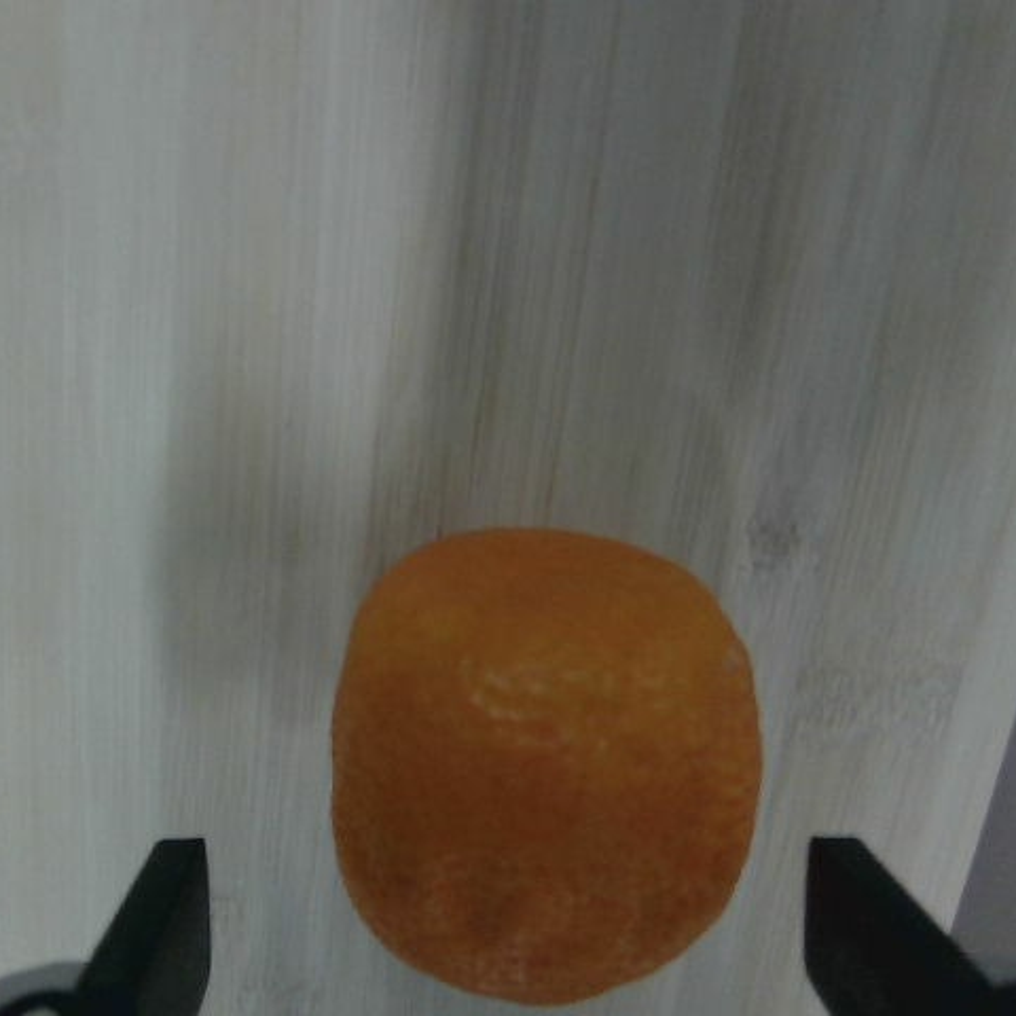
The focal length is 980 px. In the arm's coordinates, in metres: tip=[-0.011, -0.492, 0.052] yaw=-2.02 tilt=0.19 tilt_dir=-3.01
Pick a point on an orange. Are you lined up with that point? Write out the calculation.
Orange: at (547, 724)
Spot straight below the gripper: (498, 863)
Gap right in the image ≈ 0.004 m
Gap up in the image ≈ 0.034 m
Image right, in the arm's axes = (cos(yaw), sin(yaw)) = (cos(-2.02), sin(-2.02)) = (-0.434, -0.901)
Image up, in the arm's axes = (-sin(yaw), cos(yaw)) = (0.901, -0.434)
Move = gap right × image right + gap up × image up = 0.004 × (-0.434, -0.901) + 0.034 × (0.901, -0.434) = (0.029, -0.018) m
Goal = tip + move = (-0.011, -0.492) + (0.029, -0.018) = (0.018, -0.510) m
Length of the move = √(0.029² + (-0.018)²) = 0.034 m
Lined up (within 0.02 m)? 0.034 ≥ 0.02, so no
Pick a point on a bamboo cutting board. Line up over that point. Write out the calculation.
Bamboo cutting board: at (255, 297)
Spot straight below the gripper: (498, 863)
Gap right in the image ≈ -0.036 m
Gap up in the image ≈ 0.089 m
Image right, in the arm's axes = (cos(yaw), sin(yaw)) = (cos(-2.02), sin(-2.02)) = (-0.434, -0.901)
Image up, in the arm's axes = (-sin(yaw), cos(yaw)) = (0.901, -0.434)
Move = gap right × image right + gap up × image up = -0.036 × (-0.434, -0.901) + 0.089 × (0.901, -0.434) = (0.096, -0.006) m
Goal = tip + move = (-0.011, -0.492) + (0.096, -0.006) = (0.085, -0.498) m
Length of the move = √(0.096² + (-0.006)²) = 0.096 m
Lined up already (within 0.02 m)? 0.096 ≥ 0.02, so no
